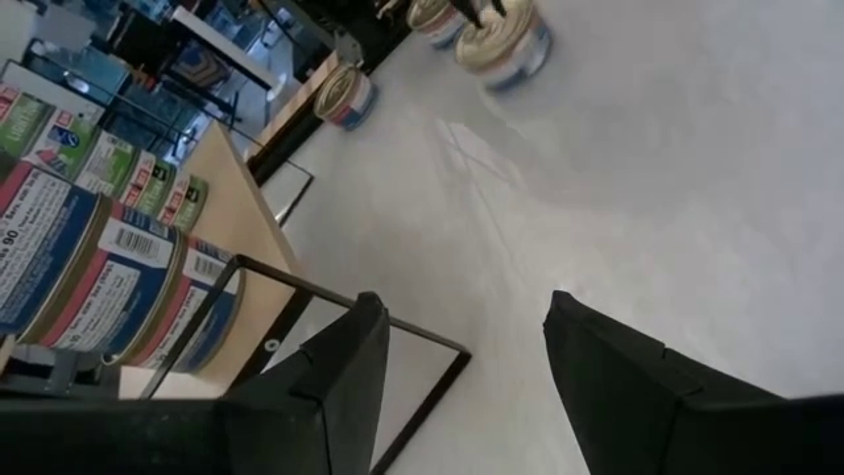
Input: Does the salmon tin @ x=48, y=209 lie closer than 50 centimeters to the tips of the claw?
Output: yes
